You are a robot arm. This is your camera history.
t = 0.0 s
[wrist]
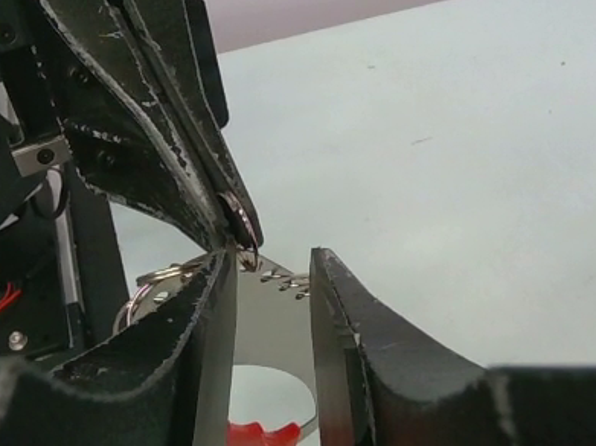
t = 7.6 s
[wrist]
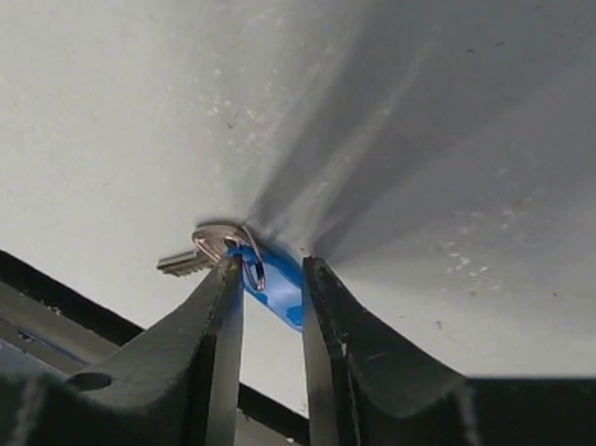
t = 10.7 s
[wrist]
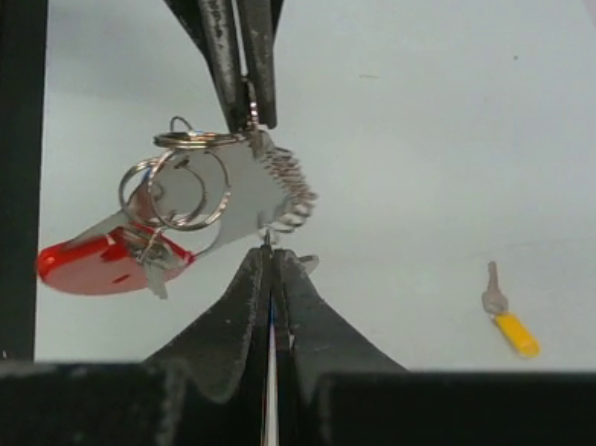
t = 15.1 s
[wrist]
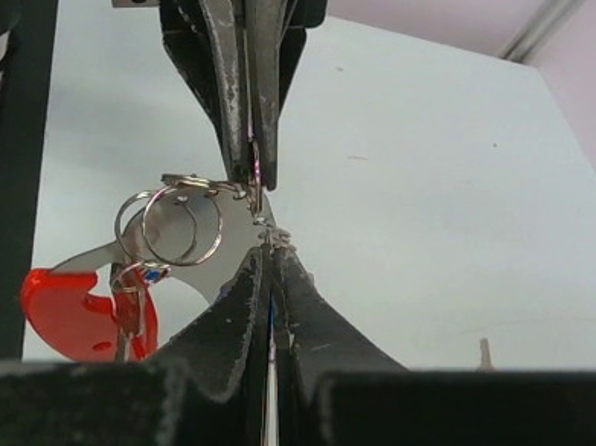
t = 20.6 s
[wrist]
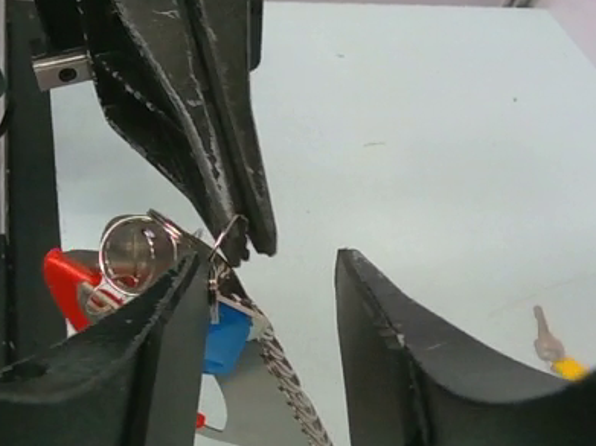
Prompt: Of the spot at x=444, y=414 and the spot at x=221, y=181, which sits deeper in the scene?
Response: the spot at x=221, y=181

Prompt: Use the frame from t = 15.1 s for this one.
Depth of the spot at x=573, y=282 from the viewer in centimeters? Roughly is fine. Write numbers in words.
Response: sixty-six centimetres

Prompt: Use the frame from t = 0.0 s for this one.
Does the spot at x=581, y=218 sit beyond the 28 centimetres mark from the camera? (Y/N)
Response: Y

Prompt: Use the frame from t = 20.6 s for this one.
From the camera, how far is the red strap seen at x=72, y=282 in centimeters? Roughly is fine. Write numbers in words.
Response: eighteen centimetres

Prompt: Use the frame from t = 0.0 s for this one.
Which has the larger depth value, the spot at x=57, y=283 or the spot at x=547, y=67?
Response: the spot at x=547, y=67

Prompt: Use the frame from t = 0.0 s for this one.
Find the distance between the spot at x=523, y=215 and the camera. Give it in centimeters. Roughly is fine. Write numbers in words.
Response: fifty-three centimetres

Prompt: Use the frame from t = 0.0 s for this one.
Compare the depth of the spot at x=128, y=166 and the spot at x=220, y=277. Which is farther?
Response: the spot at x=128, y=166

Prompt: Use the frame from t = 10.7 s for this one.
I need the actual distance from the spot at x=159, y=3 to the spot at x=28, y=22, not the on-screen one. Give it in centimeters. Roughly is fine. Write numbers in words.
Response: twelve centimetres

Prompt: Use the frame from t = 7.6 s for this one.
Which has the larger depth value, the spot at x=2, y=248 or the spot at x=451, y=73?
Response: the spot at x=2, y=248

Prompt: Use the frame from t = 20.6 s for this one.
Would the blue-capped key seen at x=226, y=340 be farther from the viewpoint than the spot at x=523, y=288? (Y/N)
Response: N

